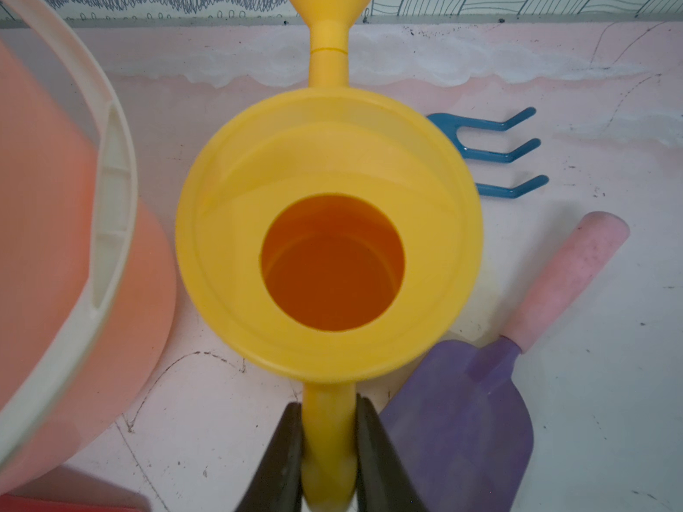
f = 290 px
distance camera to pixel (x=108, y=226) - 3.8 inches
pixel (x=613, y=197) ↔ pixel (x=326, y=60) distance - 9.7 inches
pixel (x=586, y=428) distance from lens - 7.2 inches
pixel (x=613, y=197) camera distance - 9.5 inches
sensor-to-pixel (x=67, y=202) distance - 3.7 inches
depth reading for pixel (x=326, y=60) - 5.4 inches
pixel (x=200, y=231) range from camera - 3.4 inches
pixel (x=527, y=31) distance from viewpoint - 12.1 inches
